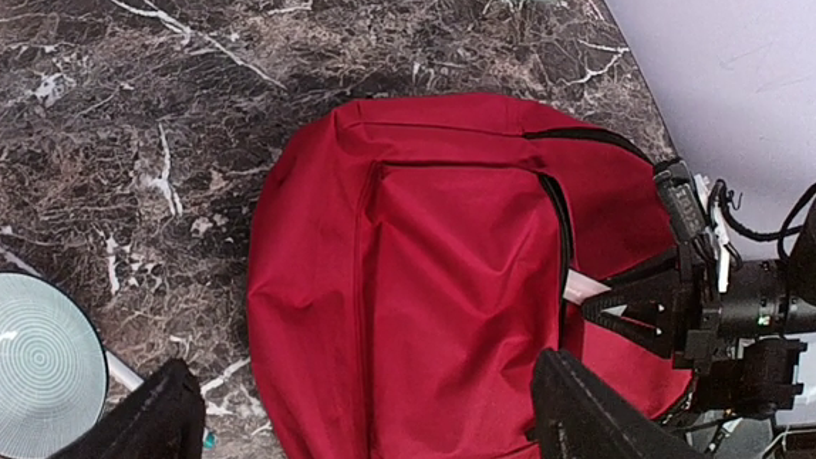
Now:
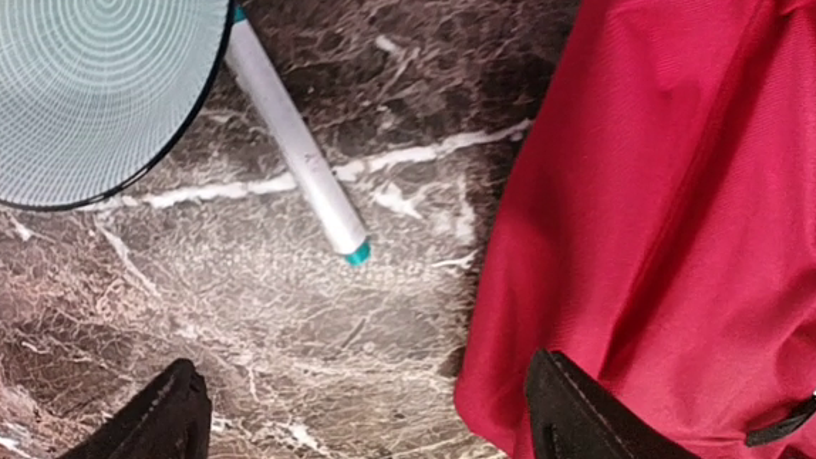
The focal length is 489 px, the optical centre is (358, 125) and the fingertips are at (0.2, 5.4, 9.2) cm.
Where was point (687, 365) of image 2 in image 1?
[416, 422]
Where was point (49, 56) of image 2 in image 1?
[20, 394]
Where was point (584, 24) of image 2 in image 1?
[248, 299]
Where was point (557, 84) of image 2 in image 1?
[248, 329]
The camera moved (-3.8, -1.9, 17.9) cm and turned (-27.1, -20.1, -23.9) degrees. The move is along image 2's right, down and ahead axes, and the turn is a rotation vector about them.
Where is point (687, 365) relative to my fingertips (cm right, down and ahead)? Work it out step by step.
Match in image 1: (416, 422)
Lens distortion: too large to triangulate
Depth ≈ 14.2 cm
Right of the camera ≈ 12.6 cm
Down from the camera ≈ 9.2 cm
From the fingertips = (right, down, depth) - fingertips = (12.6, 9.2, 14.2) - (0.2, 5.4, 9.2) = (12.4, 3.8, 5.0) cm
Would closing now pinch that exact spot? no
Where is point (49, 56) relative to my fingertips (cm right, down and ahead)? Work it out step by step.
Match in image 1: (20, 394)
Lens distortion: too large to triangulate
Depth ≈ 14.0 cm
Right of the camera ≈ -10.4 cm
Down from the camera ≈ -2.3 cm
From the fingertips = (right, down, depth) - fingertips = (-10.4, -2.3, 14.0) - (0.2, 5.4, 9.2) = (-10.6, -7.7, 4.8) cm
Would closing now pinch that exact spot? no
